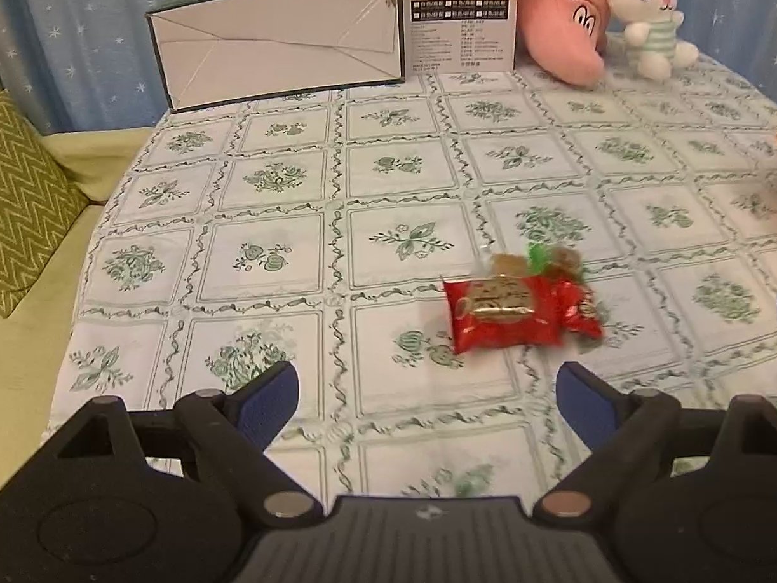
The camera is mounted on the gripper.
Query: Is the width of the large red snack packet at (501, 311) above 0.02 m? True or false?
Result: true
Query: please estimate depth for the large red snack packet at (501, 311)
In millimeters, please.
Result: 242 mm
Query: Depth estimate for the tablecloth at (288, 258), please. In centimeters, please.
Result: 31.0 cm
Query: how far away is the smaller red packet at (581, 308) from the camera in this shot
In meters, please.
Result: 0.252 m
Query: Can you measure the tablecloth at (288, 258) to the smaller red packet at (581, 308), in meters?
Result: 0.189 m
